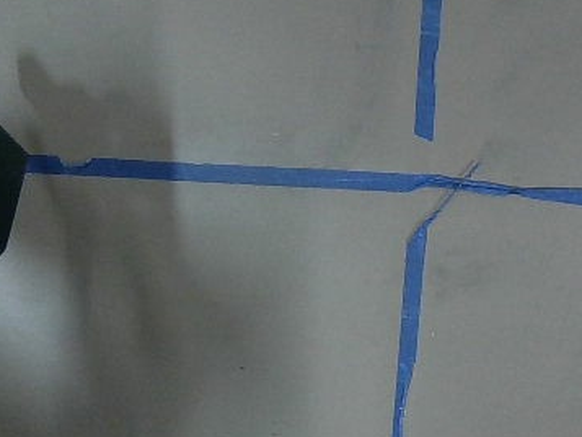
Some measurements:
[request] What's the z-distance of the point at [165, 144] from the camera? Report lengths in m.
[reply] About 0.402 metres.
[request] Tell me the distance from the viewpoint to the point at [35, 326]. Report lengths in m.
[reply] About 0.429 metres from the camera.
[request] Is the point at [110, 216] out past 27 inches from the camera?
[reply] No
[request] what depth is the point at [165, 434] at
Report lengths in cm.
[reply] About 43.5 centimetres from the camera.
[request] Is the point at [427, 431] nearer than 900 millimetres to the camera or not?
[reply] Yes
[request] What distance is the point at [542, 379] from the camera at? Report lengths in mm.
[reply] I'd estimate 410 millimetres.
